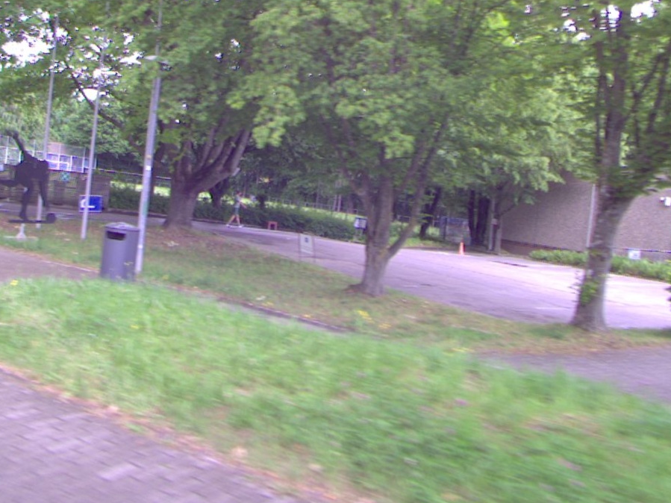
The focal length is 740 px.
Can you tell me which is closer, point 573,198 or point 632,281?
point 632,281

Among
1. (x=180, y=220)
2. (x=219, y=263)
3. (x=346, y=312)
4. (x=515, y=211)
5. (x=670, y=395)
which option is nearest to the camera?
(x=670, y=395)

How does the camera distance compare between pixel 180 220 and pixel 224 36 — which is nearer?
pixel 224 36

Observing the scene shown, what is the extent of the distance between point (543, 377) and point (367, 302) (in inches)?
184

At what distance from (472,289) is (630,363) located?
8413 mm

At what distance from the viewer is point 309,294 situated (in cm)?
1433

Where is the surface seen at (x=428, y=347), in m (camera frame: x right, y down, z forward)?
(1.33, 1.31, 10.85)

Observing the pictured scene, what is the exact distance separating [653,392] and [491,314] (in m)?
5.92

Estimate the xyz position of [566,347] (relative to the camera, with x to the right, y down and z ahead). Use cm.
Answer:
(360, 143, 1197)

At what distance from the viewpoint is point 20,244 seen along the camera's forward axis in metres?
15.2

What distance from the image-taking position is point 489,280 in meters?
22.7

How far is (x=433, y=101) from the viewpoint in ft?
43.5

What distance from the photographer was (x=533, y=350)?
11469 mm

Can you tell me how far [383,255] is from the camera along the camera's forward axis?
14.6 meters

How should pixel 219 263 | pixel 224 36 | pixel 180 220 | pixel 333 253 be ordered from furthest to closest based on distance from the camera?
pixel 333 253
pixel 180 220
pixel 219 263
pixel 224 36

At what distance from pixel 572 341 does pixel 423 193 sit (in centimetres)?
418

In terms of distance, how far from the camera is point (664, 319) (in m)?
18.6

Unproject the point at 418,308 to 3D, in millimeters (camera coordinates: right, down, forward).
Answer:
(1548, 1012, 14166)

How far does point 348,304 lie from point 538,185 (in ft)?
66.3

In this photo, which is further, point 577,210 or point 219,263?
point 577,210

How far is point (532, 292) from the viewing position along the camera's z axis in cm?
2118

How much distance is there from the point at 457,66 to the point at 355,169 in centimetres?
276

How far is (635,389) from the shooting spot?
32.5ft
